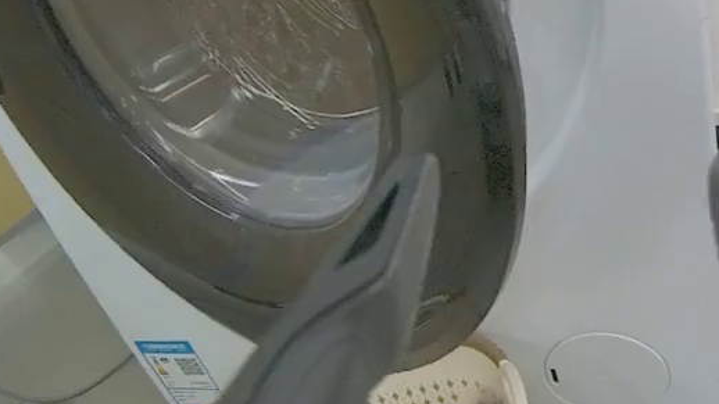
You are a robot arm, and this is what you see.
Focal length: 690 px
The camera sees the blue label at (175, 371) at a depth of 0.82m.
Straight-line distance, the spot at (469, 203) to the blue label at (175, 371): 0.57m.
In camera coordinates, the spot at (469, 203) has a depth of 0.33m.
Depth-wise, of the spot at (225, 85) and the spot at (13, 306), the nearer is the spot at (225, 85).
From the lens, the spot at (32, 321) is about 1.24m away.
Measured from the camera, the farther of the spot at (10, 308) and the spot at (653, 107) is the spot at (10, 308).
